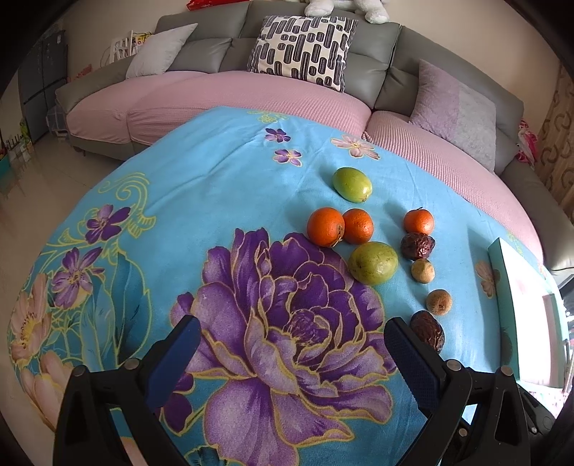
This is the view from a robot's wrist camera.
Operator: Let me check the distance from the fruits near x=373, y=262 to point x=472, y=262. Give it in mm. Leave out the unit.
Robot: 204
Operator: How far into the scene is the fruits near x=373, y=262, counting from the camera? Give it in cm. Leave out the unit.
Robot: 16
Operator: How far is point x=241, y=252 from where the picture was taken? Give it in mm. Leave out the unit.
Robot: 176
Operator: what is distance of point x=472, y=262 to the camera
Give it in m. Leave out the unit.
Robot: 0.23
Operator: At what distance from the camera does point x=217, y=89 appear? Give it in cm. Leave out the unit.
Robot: 47
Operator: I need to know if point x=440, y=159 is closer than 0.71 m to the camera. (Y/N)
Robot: Y
